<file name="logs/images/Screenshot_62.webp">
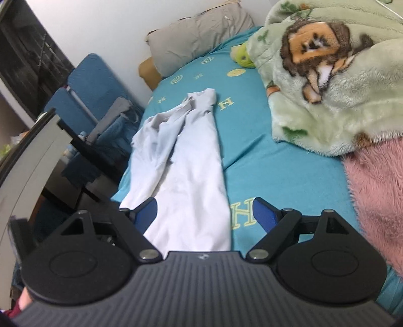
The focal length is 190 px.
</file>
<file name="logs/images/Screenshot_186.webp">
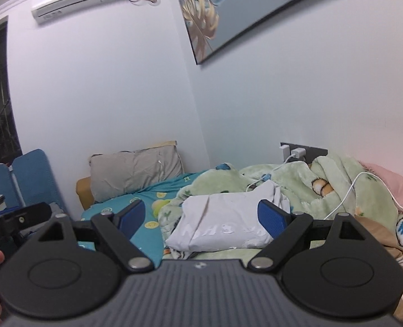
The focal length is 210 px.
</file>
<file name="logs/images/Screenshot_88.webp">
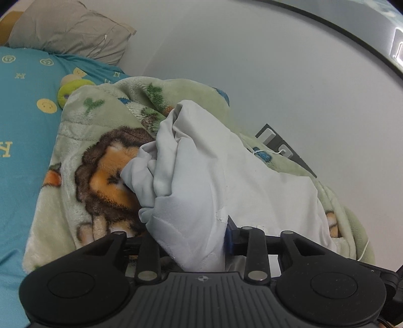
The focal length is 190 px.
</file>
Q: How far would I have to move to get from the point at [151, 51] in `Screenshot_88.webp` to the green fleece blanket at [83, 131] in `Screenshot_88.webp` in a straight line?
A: ~1.112 meters
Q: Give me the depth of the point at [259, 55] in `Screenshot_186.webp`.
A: ~0.774 meters
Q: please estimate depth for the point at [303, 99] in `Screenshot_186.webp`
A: ~0.658 meters
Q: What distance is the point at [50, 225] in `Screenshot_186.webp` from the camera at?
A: ~0.071 meters
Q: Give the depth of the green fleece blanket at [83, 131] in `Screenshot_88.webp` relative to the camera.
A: ~0.233 meters
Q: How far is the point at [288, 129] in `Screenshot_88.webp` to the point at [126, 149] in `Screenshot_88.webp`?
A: ~0.545 meters
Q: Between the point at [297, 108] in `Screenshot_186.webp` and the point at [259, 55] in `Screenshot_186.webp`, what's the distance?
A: ~0.283 meters
